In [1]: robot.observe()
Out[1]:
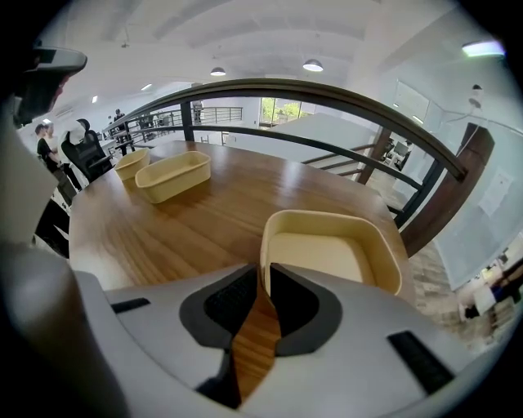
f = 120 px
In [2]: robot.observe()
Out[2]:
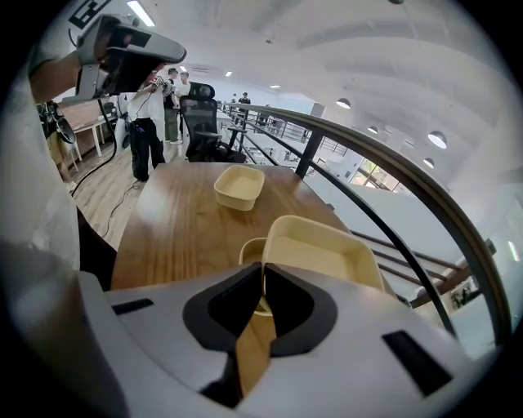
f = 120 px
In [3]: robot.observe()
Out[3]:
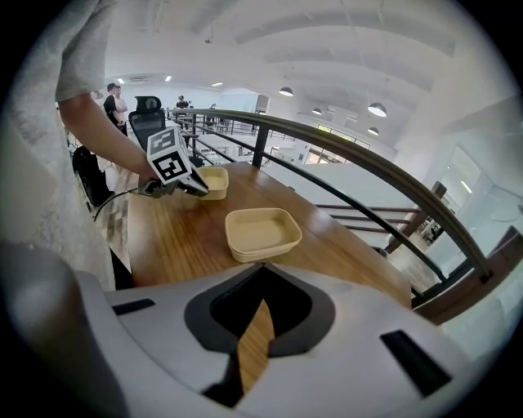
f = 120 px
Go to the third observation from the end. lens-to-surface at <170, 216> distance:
18.3 cm
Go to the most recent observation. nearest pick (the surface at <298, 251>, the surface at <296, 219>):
The surface at <298, 251>
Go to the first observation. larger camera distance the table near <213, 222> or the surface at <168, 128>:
The surface at <168, 128>
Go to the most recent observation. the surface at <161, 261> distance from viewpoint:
19.6 cm
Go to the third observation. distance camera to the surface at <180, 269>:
19.9 cm
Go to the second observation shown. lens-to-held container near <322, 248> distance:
16.2 cm
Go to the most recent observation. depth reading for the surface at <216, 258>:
24.0 cm
